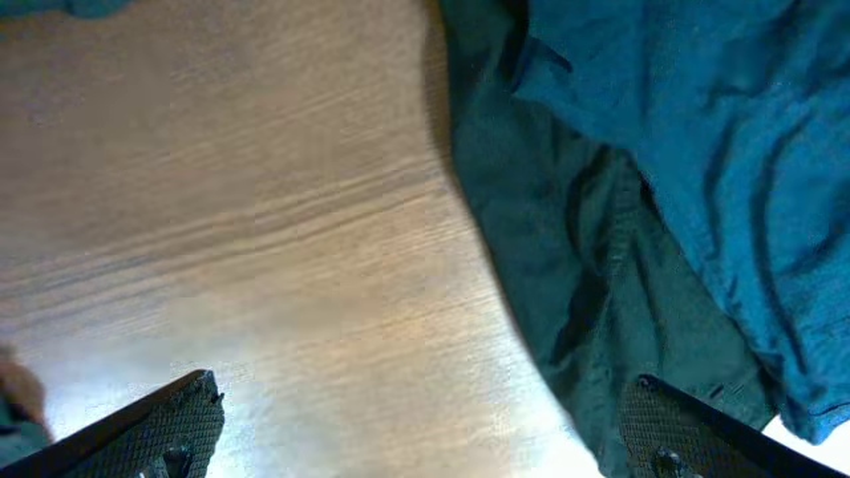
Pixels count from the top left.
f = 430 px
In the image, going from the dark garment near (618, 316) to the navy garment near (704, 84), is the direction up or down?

up

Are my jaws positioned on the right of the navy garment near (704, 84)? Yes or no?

no

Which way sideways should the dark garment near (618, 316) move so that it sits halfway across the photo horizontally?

left

